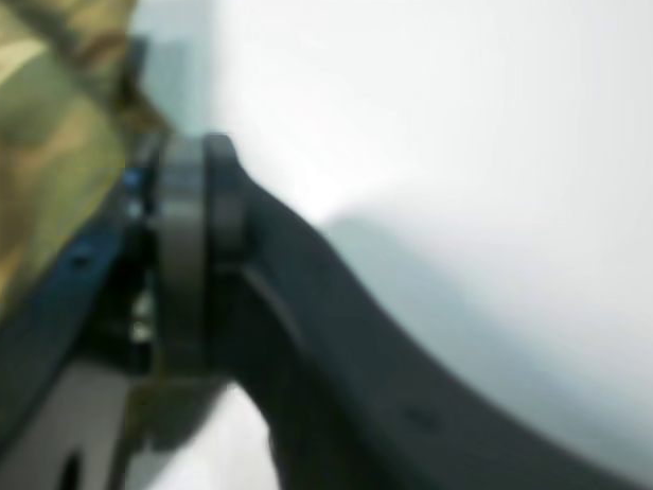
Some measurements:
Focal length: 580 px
Estimate the distance that separates pixel (140, 267) and pixel (304, 109). Report lengths in inches.

3.0 inches

Looking at this photo, what's the depth of pixel (140, 267), in inches?

3.6 inches

What's the length of the vector from pixel (461, 192) to pixel (649, 206), in inches?

1.3 inches

How far is pixel (411, 221) from where the picture was taken, in inches?

5.5 inches

How far back from the lens is pixel (461, 192), in inches?

5.4 inches

What distance is pixel (649, 206) from the camera at, in inches?

5.0 inches

